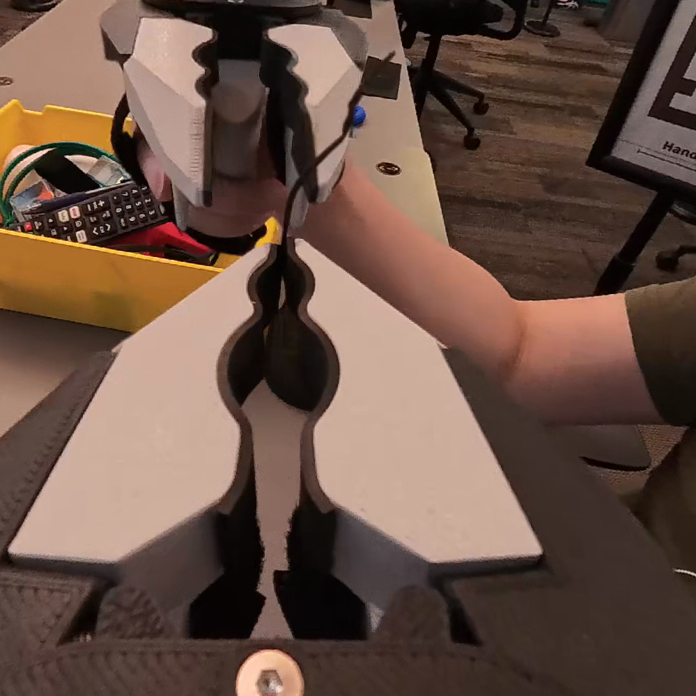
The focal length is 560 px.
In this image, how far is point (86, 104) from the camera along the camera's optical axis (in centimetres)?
79.6

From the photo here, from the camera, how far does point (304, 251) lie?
0.401 ft

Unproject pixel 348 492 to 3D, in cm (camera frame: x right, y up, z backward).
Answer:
(-0.1, -1.8, -7.4)

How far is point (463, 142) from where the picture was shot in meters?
2.422

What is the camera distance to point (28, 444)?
0.248 ft

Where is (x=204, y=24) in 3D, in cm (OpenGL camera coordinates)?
(-5.4, 12.0, -19.1)

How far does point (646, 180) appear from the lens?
2.715 ft

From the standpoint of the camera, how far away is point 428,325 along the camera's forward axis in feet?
1.347

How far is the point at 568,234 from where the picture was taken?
80.96 inches

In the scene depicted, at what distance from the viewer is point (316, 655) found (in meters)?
0.055

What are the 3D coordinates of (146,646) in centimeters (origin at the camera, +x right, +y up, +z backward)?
(-2.0, -2.8, -5.4)

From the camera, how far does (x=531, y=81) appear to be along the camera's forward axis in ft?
10.089
